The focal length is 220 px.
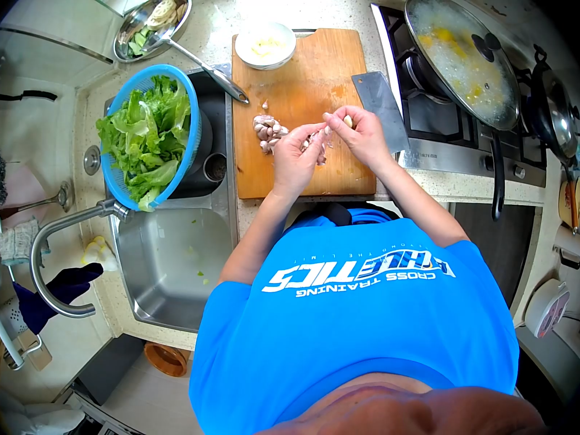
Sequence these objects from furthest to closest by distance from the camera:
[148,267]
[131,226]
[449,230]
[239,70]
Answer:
[148,267], [131,226], [239,70], [449,230]

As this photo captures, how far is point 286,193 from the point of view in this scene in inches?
12.54

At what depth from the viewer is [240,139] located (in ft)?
1.334

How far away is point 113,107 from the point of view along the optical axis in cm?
36.1

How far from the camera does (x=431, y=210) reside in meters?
0.290

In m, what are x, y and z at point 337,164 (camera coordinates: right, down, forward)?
(0.092, -0.102, 0.413)

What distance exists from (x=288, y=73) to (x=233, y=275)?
1.283 ft

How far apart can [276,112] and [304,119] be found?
0.056 m

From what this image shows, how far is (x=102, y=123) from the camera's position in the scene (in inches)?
13.22

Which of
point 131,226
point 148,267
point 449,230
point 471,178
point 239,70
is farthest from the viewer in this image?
point 148,267

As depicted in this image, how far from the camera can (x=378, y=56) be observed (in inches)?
14.81

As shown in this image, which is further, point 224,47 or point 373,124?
point 224,47

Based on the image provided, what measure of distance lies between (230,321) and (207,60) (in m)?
0.515

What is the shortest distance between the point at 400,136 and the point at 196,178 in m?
0.531

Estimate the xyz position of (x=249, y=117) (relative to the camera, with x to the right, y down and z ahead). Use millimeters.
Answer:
(-75, -194, 395)

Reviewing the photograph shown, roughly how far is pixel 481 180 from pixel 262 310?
2.018ft

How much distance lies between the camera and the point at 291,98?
0.386 meters

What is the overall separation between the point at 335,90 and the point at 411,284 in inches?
14.46

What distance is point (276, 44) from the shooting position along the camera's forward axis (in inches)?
13.76

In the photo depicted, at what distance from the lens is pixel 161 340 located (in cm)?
54.5

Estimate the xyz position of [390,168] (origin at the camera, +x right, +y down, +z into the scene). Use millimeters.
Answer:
(145, -71, 295)

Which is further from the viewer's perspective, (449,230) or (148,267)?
(148,267)

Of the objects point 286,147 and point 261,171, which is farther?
point 261,171
